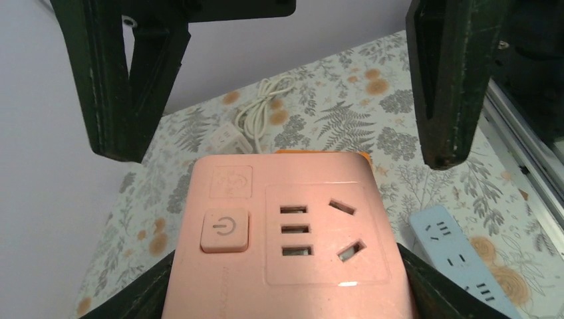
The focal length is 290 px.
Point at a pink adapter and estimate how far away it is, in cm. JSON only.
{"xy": [286, 255], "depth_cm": 7.3}
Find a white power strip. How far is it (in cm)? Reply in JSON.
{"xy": [451, 254], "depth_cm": 30.5}
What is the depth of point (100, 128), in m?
0.079
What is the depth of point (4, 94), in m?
0.481
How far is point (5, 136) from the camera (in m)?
0.468
